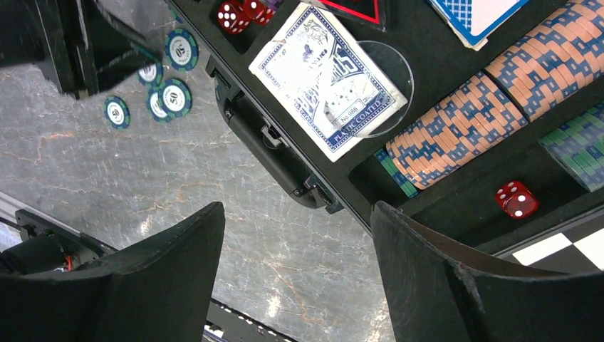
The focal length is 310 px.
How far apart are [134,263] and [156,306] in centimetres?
1.3

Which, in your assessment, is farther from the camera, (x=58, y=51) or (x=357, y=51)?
(x=58, y=51)

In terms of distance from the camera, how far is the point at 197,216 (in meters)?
0.120

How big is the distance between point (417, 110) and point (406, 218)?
9.7 cm

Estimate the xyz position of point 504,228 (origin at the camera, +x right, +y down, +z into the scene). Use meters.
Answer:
(0.135, 0.037, 0.202)

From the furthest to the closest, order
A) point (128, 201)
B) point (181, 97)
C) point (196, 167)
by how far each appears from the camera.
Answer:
point (128, 201) → point (196, 167) → point (181, 97)

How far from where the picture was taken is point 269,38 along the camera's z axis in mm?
212

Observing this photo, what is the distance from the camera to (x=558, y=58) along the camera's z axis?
145 millimetres

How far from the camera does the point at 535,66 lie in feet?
0.491

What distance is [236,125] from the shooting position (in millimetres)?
282

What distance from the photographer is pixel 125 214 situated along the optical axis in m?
0.429

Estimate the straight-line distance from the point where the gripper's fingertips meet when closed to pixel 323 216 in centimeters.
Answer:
16.1

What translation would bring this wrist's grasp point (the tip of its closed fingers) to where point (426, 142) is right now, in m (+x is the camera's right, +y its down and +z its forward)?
(0.076, -0.034, 0.031)

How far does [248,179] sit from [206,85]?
10.5cm

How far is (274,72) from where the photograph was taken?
21.2 centimetres

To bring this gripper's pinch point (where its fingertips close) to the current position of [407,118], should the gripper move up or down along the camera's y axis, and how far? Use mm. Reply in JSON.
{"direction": "up", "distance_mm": 50}

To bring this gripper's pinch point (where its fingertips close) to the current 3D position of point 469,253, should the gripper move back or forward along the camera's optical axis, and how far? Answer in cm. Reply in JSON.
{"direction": "back", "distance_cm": 6.5}

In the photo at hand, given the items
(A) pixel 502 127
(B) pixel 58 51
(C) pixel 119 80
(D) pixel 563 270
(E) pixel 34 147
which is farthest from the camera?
(E) pixel 34 147

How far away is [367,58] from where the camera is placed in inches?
7.24

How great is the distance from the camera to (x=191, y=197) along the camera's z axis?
367 millimetres

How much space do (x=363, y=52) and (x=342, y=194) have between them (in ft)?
0.326

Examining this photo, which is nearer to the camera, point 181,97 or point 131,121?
point 181,97

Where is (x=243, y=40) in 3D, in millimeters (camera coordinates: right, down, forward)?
(-44, -101, 237)

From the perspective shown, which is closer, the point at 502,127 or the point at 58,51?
the point at 502,127

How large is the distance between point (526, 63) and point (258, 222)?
10.63 inches

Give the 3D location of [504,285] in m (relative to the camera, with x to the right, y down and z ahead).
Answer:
(0.035, 0.020, 0.053)

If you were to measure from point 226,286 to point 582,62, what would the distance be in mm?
393
